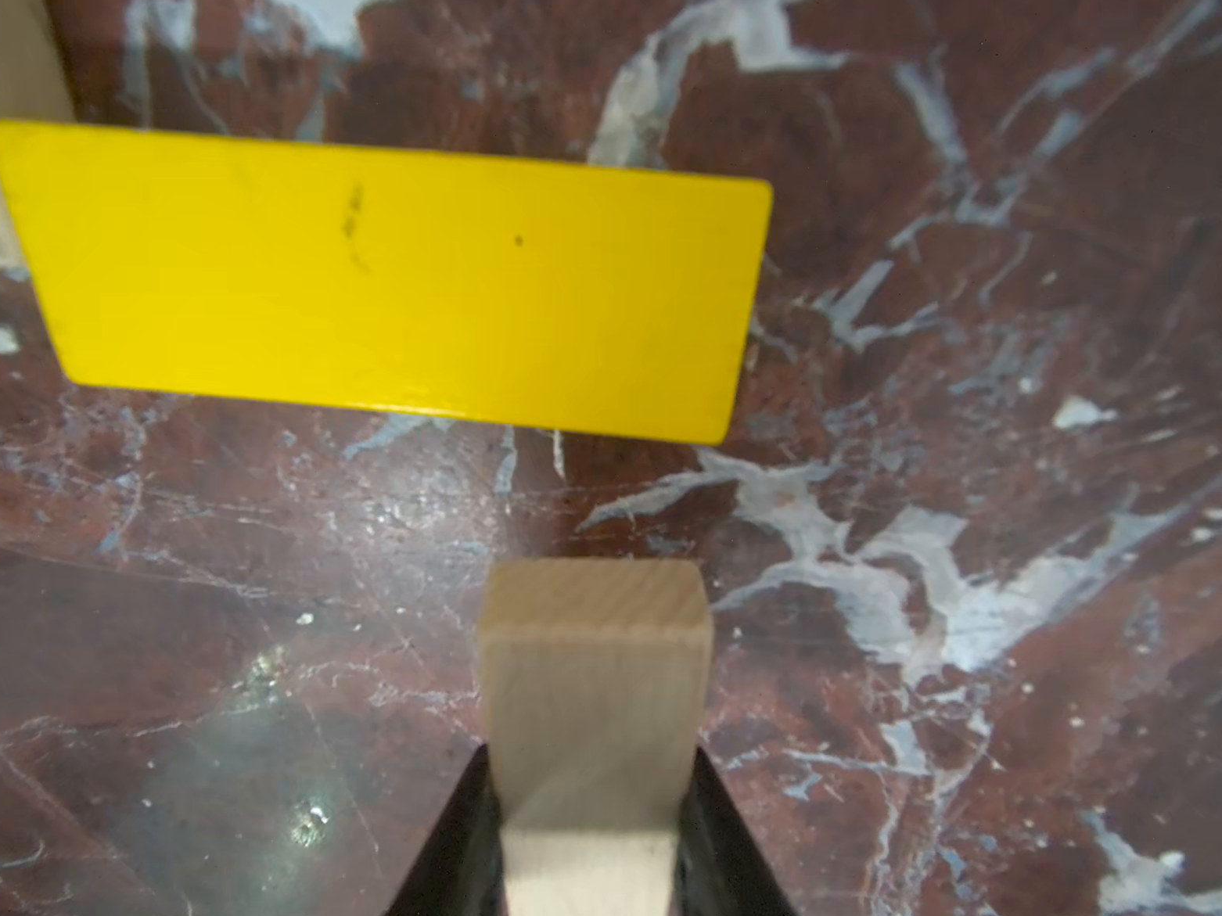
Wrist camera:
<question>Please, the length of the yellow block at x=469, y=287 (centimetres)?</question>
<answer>~8.9 centimetres</answer>
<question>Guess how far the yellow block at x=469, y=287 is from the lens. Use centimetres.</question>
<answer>~6.3 centimetres</answer>
